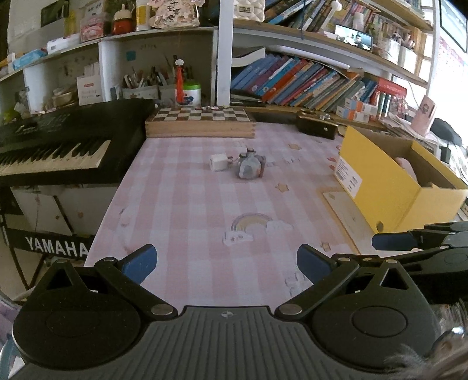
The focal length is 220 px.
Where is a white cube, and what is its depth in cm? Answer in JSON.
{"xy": [218, 162], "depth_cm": 40.5}
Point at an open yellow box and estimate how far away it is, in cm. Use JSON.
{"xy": [389, 187], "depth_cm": 26.4}
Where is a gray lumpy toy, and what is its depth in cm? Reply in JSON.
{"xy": [250, 167], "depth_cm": 38.0}
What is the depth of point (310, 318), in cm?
5.6
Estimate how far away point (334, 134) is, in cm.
60.0
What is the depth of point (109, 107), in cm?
58.3
